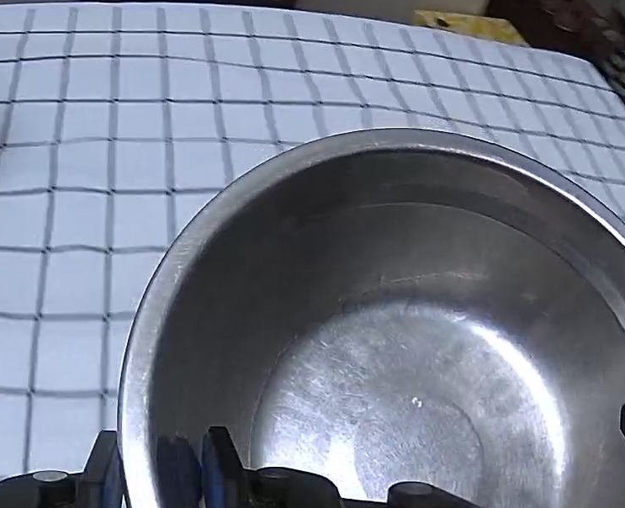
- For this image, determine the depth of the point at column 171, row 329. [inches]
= 5.9
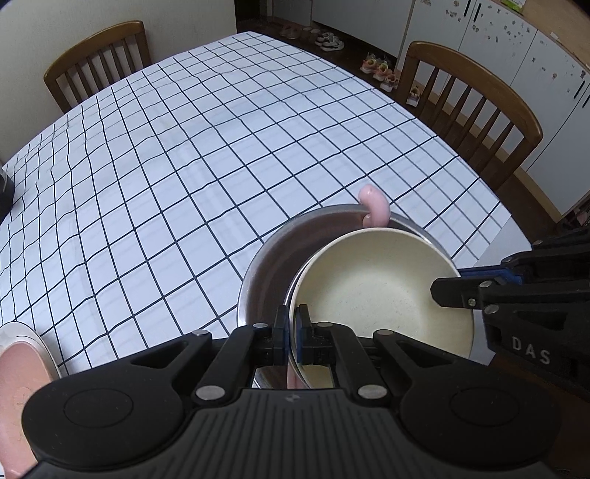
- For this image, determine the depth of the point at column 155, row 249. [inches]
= 10.5
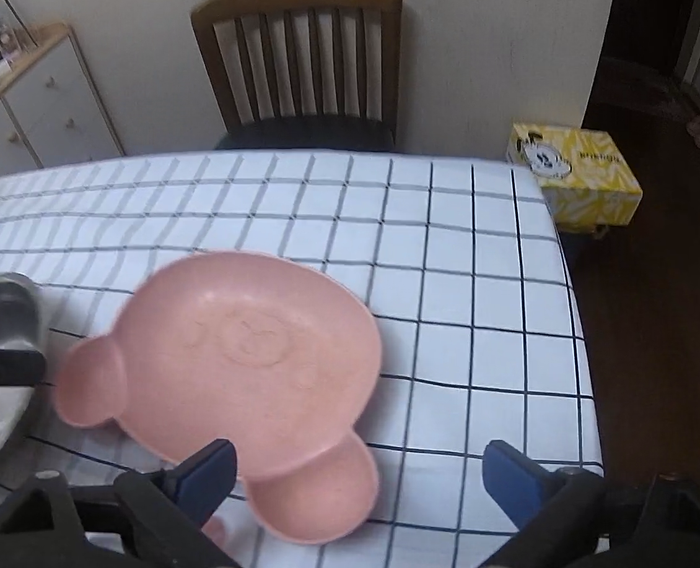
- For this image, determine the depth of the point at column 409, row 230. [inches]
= 14.7
